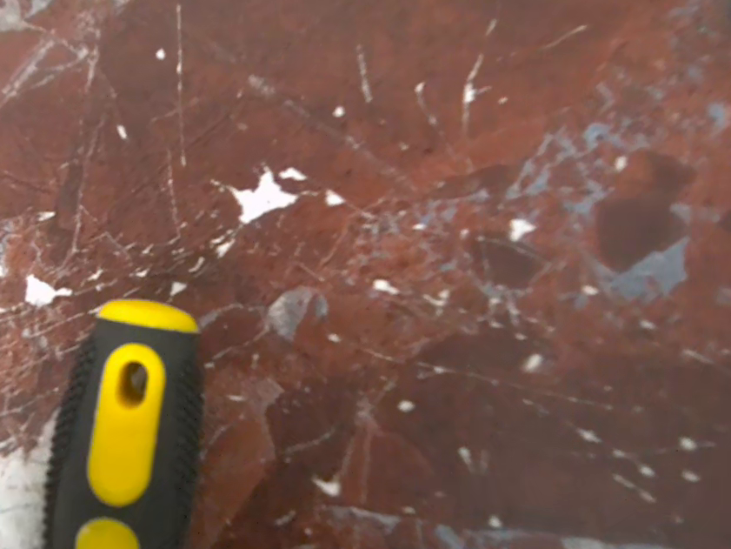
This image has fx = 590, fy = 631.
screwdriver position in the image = (x=123, y=474)
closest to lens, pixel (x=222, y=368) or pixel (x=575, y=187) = Pixel (x=222, y=368).
